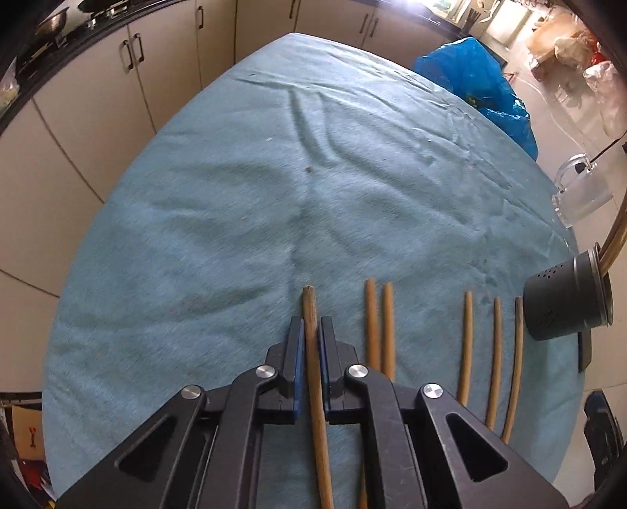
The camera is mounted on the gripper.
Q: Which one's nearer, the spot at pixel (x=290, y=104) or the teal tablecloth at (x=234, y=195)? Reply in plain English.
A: That would be the teal tablecloth at (x=234, y=195).
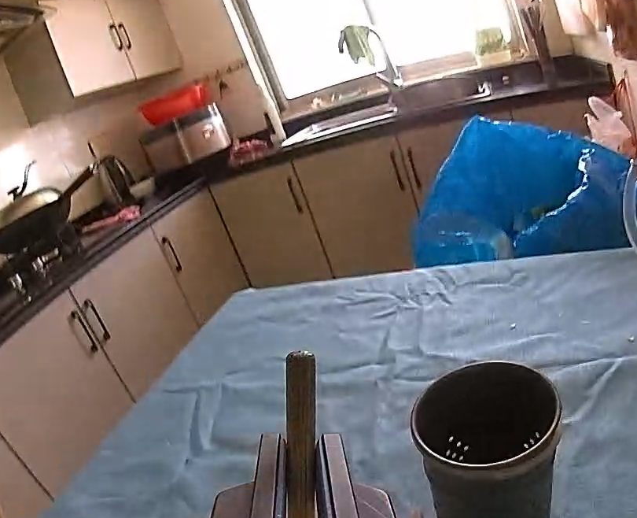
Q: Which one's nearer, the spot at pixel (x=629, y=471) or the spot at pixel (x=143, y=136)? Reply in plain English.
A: That would be the spot at pixel (x=629, y=471).
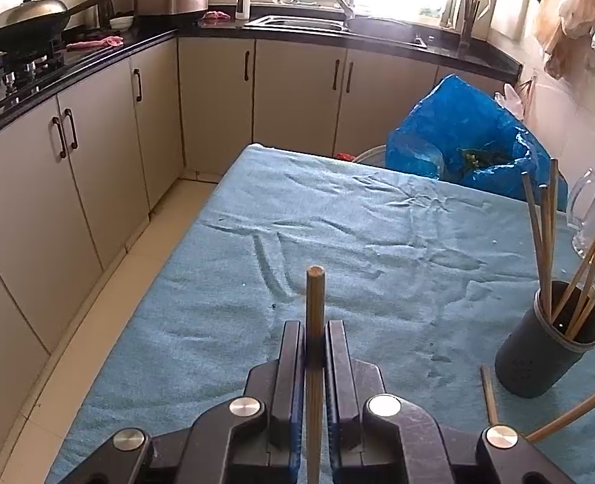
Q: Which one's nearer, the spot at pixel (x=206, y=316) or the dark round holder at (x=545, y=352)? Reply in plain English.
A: That would be the dark round holder at (x=545, y=352).
